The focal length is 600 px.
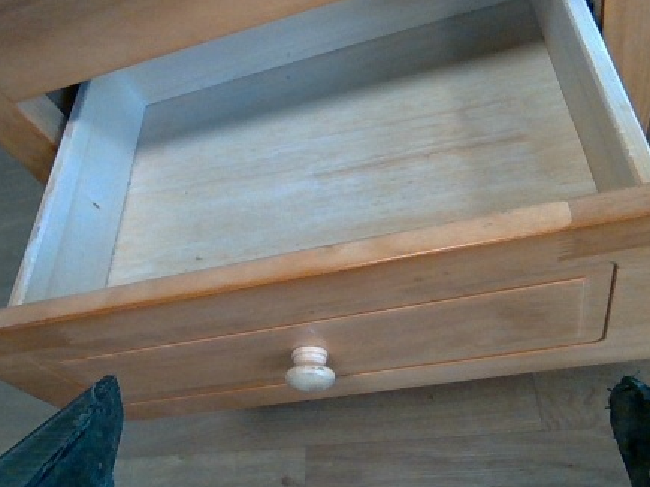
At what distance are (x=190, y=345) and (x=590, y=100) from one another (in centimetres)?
24.9

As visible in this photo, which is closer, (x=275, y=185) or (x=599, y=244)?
(x=599, y=244)

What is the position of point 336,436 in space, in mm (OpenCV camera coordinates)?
(12, 207, 632)

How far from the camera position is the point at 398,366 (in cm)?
32.2

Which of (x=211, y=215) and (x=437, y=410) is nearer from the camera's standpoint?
(x=211, y=215)

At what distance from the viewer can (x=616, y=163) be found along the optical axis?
29.4 centimetres

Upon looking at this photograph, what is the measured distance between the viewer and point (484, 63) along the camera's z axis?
43.2cm

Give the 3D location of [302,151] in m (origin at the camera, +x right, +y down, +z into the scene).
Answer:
(-0.017, -0.068, 0.447)

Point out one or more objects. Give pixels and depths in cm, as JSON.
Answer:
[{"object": "round knob", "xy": [310, 368], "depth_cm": 29.3}, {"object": "drawer", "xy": [319, 162], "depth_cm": 43.5}]

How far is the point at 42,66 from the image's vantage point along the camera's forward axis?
0.373 m

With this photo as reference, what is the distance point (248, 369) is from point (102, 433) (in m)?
0.237

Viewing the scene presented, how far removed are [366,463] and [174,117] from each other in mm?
389

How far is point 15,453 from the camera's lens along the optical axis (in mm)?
77

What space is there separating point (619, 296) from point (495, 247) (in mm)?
75

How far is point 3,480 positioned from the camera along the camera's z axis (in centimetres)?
7.2

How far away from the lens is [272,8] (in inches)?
13.52

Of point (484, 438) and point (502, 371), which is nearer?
point (502, 371)

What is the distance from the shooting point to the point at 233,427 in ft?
2.217
